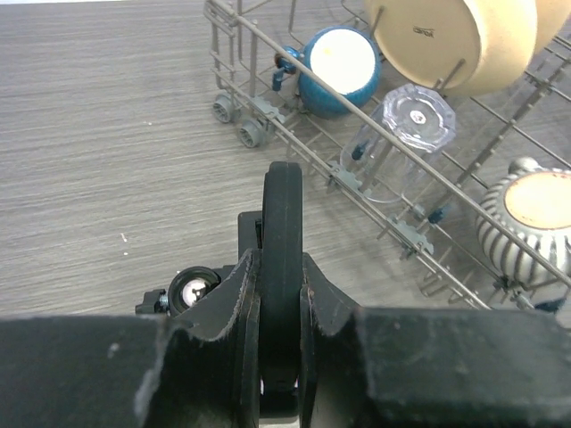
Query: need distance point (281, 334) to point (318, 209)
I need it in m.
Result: 0.301
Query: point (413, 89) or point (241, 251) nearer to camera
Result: point (241, 251)
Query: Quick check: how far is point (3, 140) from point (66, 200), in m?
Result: 0.107
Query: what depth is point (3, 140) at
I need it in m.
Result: 0.379
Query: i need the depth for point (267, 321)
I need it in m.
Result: 0.095
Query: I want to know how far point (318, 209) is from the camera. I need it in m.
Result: 0.392
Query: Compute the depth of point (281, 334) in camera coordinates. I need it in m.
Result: 0.096
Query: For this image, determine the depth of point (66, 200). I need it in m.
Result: 0.359
